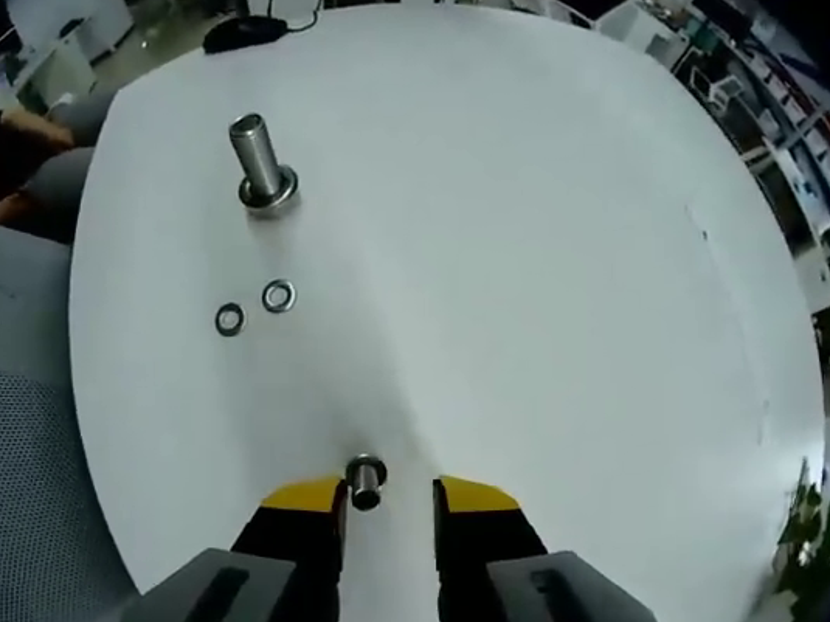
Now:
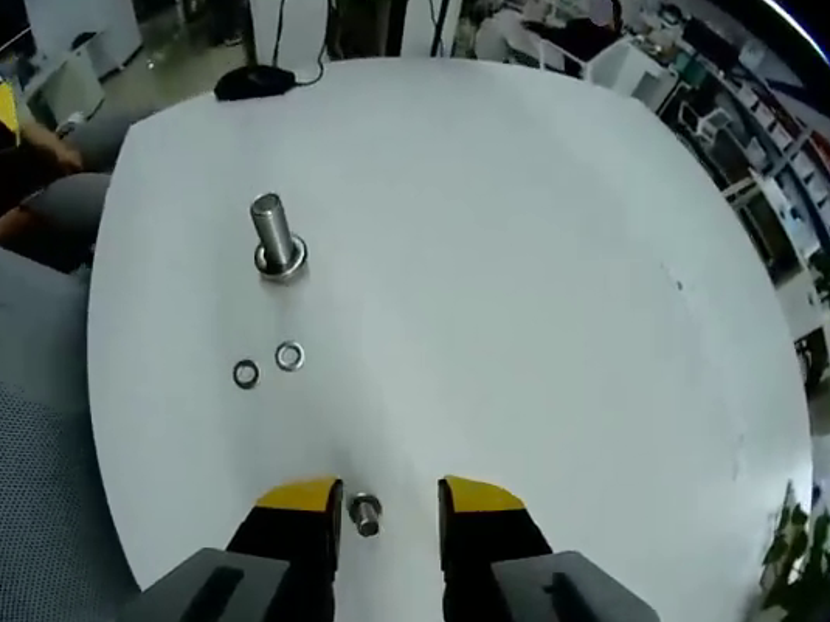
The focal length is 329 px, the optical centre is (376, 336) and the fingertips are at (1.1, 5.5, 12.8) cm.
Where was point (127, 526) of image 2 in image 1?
[114, 504]
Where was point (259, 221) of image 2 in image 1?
[240, 143]
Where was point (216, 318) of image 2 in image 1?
[199, 262]
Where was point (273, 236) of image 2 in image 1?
[257, 162]
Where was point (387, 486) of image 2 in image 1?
[392, 443]
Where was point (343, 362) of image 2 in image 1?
[340, 301]
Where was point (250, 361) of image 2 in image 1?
[235, 305]
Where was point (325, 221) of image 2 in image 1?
[317, 163]
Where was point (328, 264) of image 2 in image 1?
[320, 204]
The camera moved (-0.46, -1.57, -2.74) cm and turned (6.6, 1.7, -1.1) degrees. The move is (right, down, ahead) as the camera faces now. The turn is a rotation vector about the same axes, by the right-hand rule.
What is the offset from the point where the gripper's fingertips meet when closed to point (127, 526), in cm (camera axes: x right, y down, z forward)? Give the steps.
Same point in image 1: (114, 504)
Lens distortion: too large to triangulate
Depth ≈ 15.2 cm
Right of the camera ≈ -17.6 cm
Down from the camera ≈ 13.5 cm
Offset = (right, down, depth) - fingertips = (-17.6, 13.5, 15.2) - (1.1, 5.5, 12.8) = (-18.7, 8.0, 2.4) cm
If I closed now, would that point be between the fingertips? no
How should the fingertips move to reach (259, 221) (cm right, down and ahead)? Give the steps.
Same point in image 1: (240, 143)
Lens distortion: too large to triangulate
Depth ≈ 16.9 cm
Right of the camera ≈ -6.6 cm
Down from the camera ≈ -6.5 cm
Offset = (right, down, depth) - fingertips = (-6.6, -6.5, 16.9) - (1.1, 5.5, 12.8) = (-7.7, -12.0, 4.1) cm
If I closed now, would that point be between the fingertips? no
